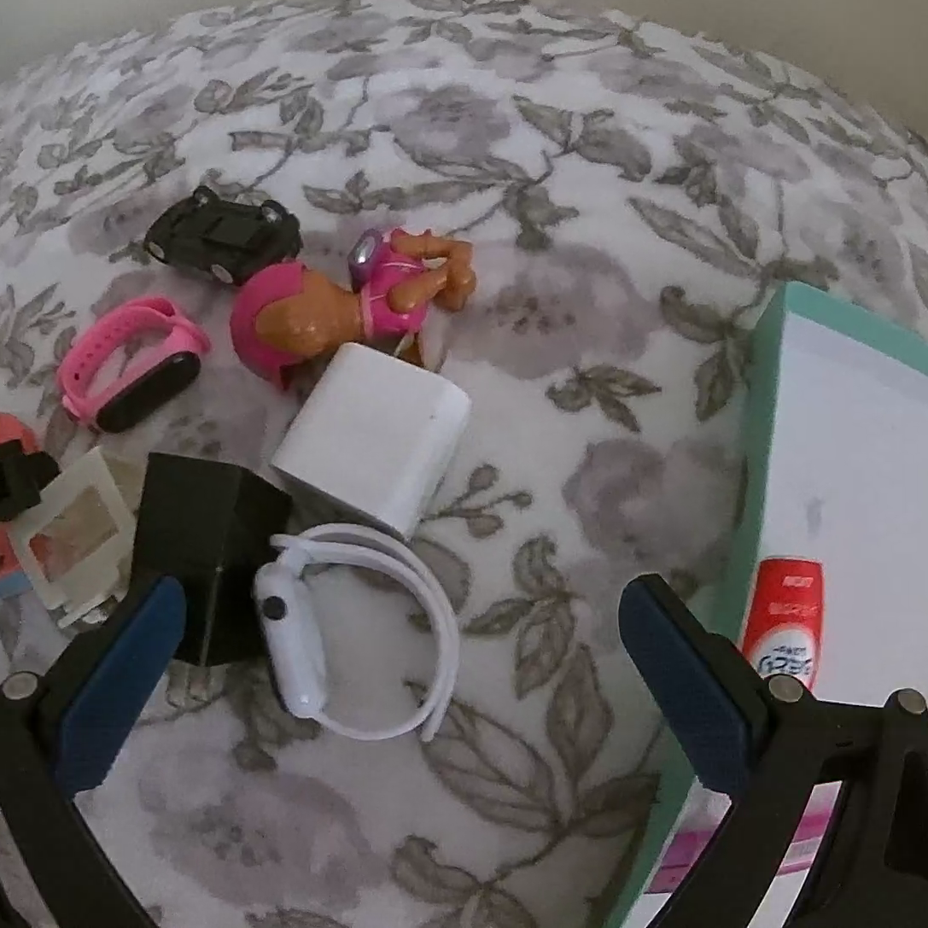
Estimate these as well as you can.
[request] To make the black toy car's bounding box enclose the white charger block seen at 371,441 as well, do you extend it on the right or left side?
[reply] Right.
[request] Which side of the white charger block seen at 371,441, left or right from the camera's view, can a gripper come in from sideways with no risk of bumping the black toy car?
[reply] Right.
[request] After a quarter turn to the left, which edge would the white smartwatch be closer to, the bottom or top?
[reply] Bottom.
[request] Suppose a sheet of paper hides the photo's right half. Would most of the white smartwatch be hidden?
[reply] No.
